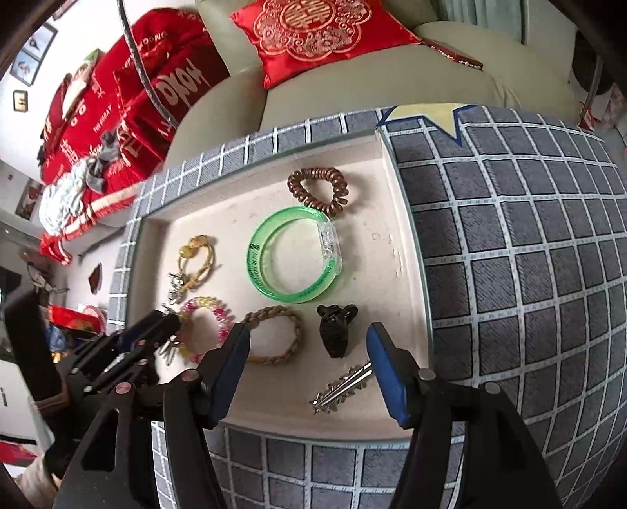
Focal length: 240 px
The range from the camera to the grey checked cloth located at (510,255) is 13 centimetres.
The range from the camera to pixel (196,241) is 22 centimetres.
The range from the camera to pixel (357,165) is 19 centimetres.
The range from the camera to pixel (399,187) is 14 centimetres.
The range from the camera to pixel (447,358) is 13 centimetres.
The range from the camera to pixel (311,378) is 16 centimetres.
